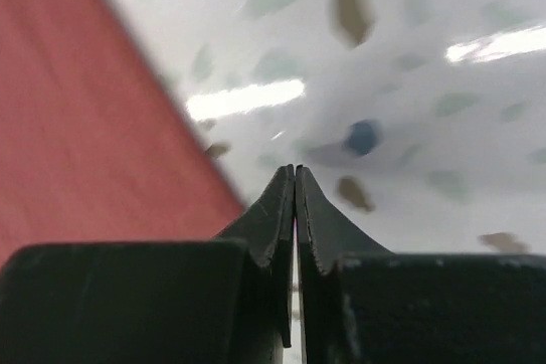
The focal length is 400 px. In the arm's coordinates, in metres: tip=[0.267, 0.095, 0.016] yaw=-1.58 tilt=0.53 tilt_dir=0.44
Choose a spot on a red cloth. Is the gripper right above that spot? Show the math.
Red cloth: pixel (83, 153)
Spot straight below the gripper: (301, 163)
Gap right in the picture ≈ -0.105 m
Gap up in the picture ≈ -0.007 m, ignoring height (the point only appears above the landing spot because of the viewpoint)
Picture right, in the arm's axes = (cos(yaw), sin(yaw)) = (cos(-1.58), sin(-1.58)) = (-0.009, -1.000)
Picture up, in the arm's axes = (-sin(yaw), cos(yaw)) = (1.000, -0.009)
Move = gap right × picture right + gap up × picture up = -0.105 × (-0.009, -1.000) + (-0.007) × (1.000, -0.009) = (-0.006, 0.105) m
Target = tip + move = (0.267, 0.095) + (-0.006, 0.105) = (0.261, 0.200) m
Distance to move = √((-0.006)² + 0.105²) = 0.105 m
Lined up (within 0.02 m)? 0.105 ≥ 0.02, so no
